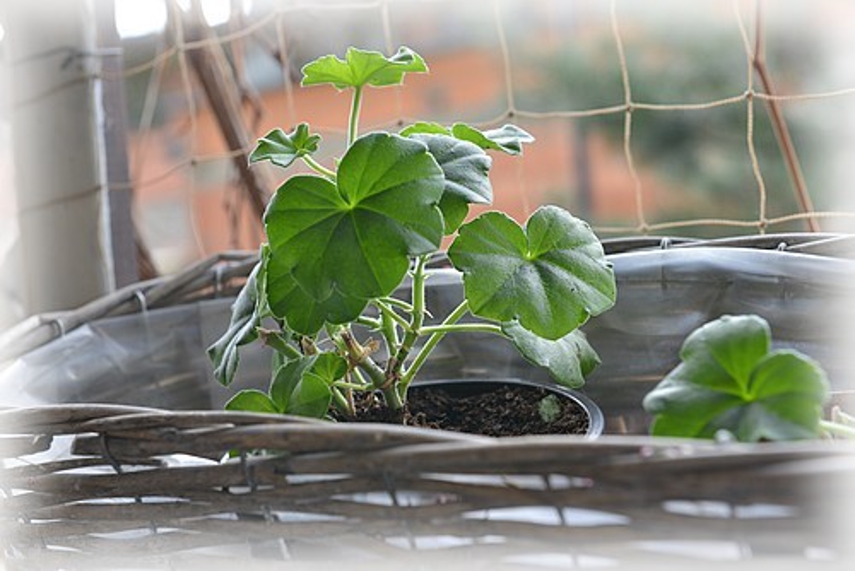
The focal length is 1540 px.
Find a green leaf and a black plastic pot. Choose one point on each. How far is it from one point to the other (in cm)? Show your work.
Green leaf: pixel (739, 387), depth: about 54.7 cm
Black plastic pot: pixel (520, 383), depth: about 73.6 cm
Gap across the image: about 6.7 cm
Depth gap = 73.6 - 54.7 = 18.9 cm
Distance = sqrt(gap across the image^2 + depth gap^2) = sqrt(6.7^2 + 18.9^2) = 20.1 cm
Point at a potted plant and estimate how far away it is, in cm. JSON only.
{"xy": [390, 257], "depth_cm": 60.7}
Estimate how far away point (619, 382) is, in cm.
77.9
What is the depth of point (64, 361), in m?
0.793
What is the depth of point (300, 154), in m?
0.664
